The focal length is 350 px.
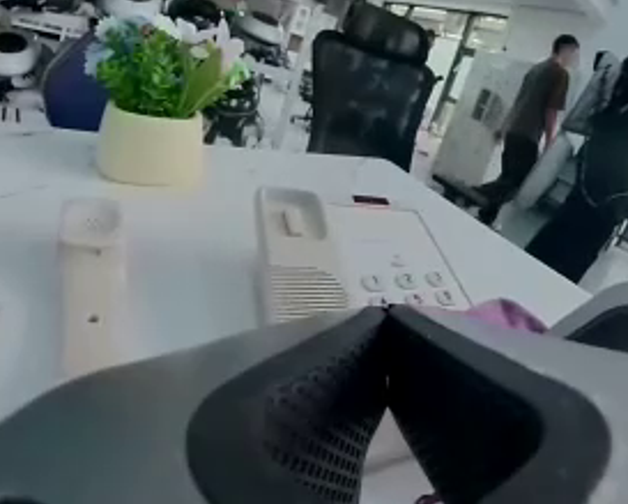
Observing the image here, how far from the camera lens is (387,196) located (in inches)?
21.28

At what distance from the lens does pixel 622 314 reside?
0.543 ft

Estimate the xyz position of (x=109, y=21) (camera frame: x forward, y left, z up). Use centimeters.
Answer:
(32.4, 25.1, 24.0)

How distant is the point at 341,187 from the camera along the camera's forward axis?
0.52 m

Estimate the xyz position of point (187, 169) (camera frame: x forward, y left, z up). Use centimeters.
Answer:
(40.1, 15.0, 9.0)

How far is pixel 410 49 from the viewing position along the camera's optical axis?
107.0 centimetres

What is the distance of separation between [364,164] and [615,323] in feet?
1.72

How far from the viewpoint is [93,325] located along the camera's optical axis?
20.3 centimetres

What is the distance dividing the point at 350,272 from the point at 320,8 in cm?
175.9

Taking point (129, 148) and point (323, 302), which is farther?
point (129, 148)

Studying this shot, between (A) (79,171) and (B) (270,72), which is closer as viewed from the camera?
(A) (79,171)

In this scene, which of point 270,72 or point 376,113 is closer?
point 376,113

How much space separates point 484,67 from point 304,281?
14.057 ft

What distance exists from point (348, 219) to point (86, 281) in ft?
0.64

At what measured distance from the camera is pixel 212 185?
1.405ft

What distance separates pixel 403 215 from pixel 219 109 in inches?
64.00

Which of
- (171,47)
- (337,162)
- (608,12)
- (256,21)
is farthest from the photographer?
(608,12)

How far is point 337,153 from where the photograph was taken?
115.4 centimetres

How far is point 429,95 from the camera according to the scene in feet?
3.85

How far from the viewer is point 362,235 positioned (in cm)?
28.7

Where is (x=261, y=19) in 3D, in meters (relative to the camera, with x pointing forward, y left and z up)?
(1.584, 0.333, 1.199)

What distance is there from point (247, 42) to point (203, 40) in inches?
59.71

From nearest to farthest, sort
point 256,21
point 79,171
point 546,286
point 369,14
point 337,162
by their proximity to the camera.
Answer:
point 79,171 → point 546,286 → point 337,162 → point 369,14 → point 256,21
